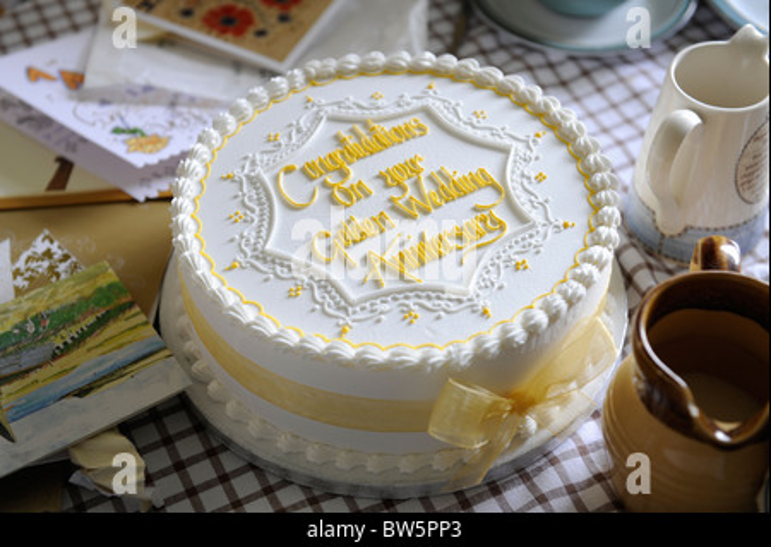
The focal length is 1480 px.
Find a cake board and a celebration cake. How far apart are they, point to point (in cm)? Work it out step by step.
Cake board: at (360, 475), depth ≈ 83.6 cm
Celebration cake: at (391, 273), depth ≈ 82.6 cm
Difference in the image plane ≈ 11.6 cm
Depth difference = 83.6 - 82.6 = 1.0 cm
Total distance = √(difference in the image plane² + depth difference²) = √(11.6² + 1.0²) = 11.6 cm
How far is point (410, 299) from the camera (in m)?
0.814
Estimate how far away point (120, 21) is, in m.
1.093
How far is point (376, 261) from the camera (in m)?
0.830
